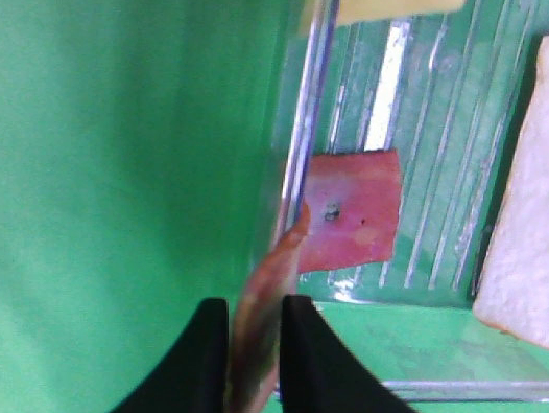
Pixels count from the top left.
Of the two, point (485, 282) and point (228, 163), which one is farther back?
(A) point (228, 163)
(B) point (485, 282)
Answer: B
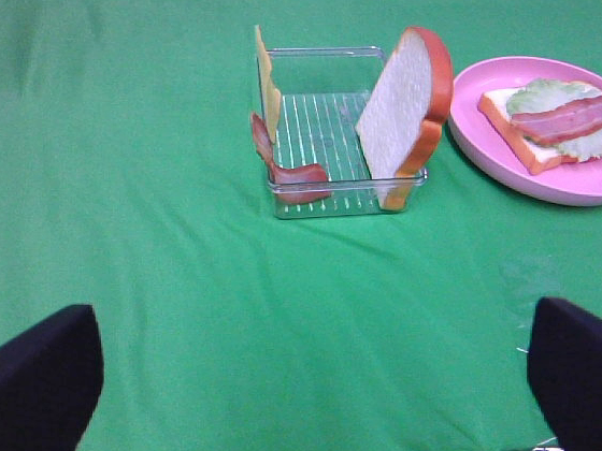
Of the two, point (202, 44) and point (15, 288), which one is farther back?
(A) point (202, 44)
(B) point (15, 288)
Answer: A
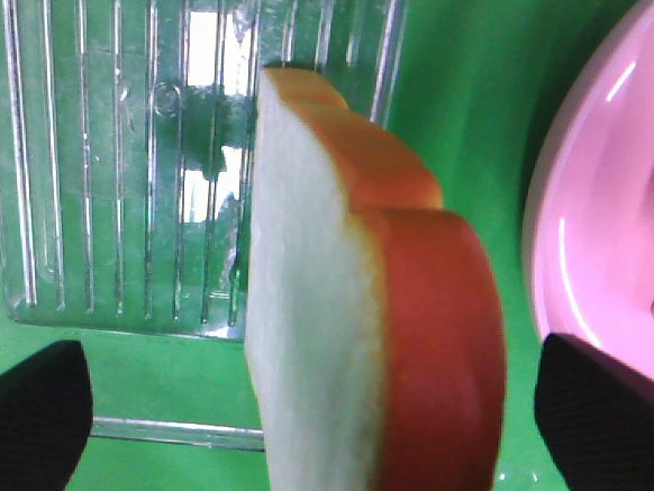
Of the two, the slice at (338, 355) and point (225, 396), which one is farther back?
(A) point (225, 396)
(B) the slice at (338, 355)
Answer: A
